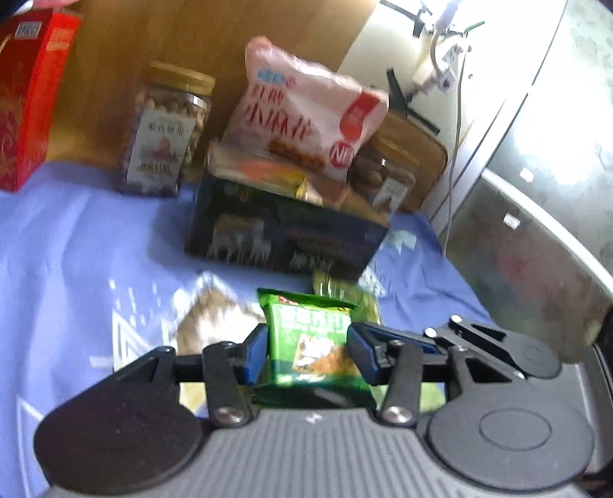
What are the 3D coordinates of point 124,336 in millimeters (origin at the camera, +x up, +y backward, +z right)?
(-45, -146, -118)

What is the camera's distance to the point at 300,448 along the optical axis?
0.166 feet

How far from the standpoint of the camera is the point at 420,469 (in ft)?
0.14

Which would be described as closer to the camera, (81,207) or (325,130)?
(81,207)

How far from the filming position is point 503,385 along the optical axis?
6.2 centimetres

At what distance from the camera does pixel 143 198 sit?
0.29 meters

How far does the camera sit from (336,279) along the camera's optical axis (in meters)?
0.33

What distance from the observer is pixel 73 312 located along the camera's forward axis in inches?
5.27

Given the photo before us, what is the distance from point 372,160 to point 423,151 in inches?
7.83

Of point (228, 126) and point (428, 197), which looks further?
point (428, 197)

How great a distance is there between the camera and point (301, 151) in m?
0.37

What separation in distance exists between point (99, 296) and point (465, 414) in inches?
8.28

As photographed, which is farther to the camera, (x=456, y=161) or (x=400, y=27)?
(x=456, y=161)

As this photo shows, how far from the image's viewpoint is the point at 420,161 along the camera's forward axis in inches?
22.76

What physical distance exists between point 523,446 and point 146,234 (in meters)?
0.29

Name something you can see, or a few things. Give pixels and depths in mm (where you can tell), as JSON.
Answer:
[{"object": "dark box", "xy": [284, 234], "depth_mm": 266}, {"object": "red box", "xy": [31, 100]}, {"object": "gold lid", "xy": [179, 78], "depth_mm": 235}, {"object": "blue cloth", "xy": [84, 245], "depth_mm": 180}, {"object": "pink bag", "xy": [307, 115], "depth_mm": 348}]

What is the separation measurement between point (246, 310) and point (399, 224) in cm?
47.2

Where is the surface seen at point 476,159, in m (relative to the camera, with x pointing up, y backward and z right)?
(0.260, -0.595, 0.406)
